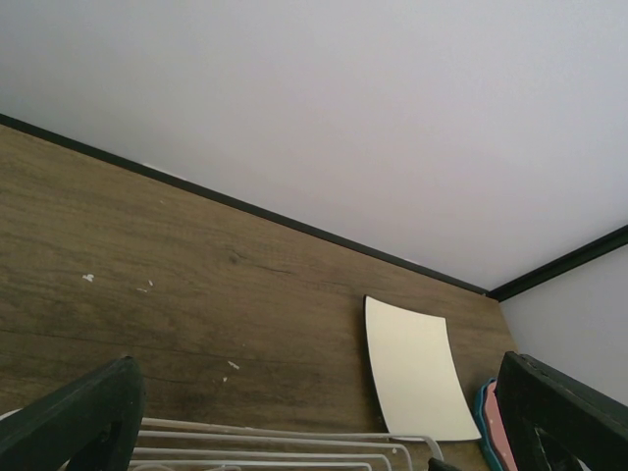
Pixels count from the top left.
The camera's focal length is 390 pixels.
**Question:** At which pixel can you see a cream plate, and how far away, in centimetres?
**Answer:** [417, 368], 62 centimetres

